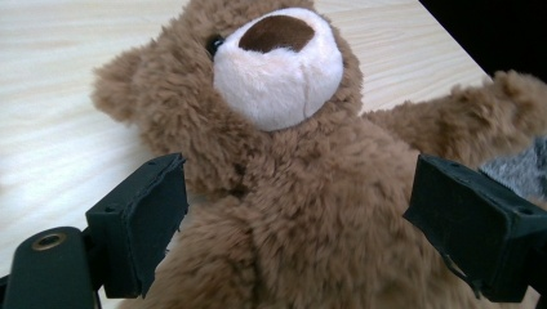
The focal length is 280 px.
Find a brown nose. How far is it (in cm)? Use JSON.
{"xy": [280, 31], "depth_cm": 15.8}
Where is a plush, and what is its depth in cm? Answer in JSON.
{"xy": [236, 92], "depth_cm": 15.6}
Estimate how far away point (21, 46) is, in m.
0.215
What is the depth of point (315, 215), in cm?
14.2
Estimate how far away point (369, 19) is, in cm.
36.3
